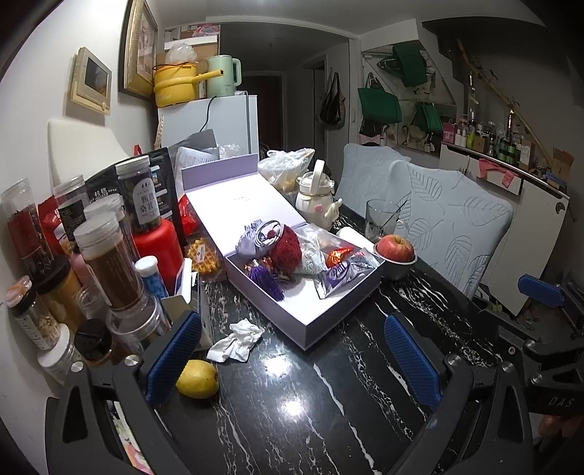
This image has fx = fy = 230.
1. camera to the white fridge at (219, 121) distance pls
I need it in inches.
37.1
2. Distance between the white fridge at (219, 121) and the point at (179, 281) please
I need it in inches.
37.2
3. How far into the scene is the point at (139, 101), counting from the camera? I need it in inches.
27.7
